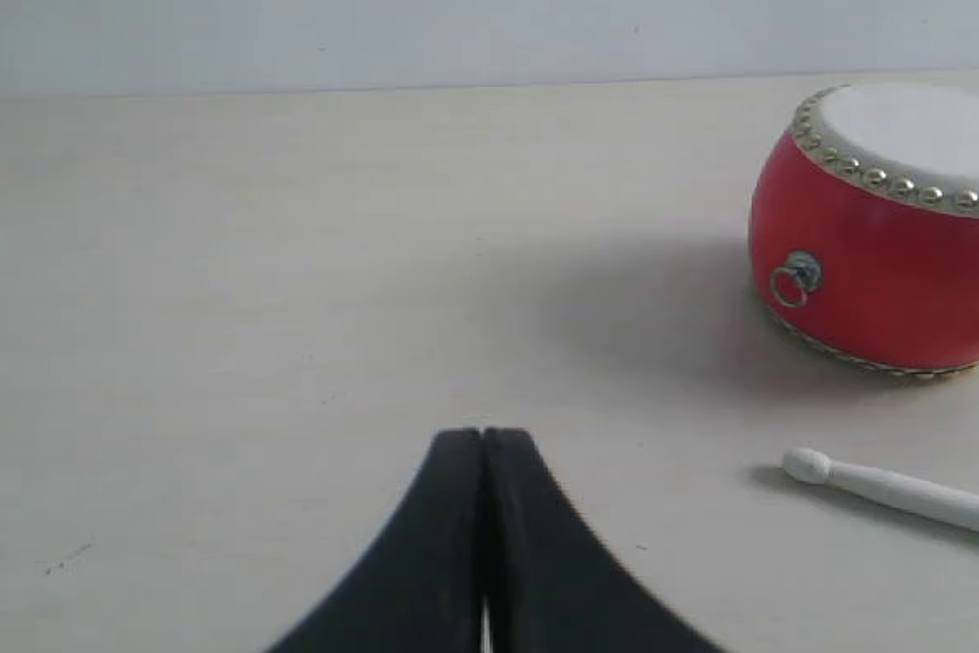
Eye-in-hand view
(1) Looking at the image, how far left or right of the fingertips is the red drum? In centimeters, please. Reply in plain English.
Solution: It's 16.9 cm right.
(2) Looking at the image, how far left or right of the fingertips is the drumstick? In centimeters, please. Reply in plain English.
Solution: It's 17.2 cm right.
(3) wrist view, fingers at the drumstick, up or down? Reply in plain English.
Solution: Should be down.
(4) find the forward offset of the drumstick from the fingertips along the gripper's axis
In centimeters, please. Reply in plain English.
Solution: Still 17.6 cm.
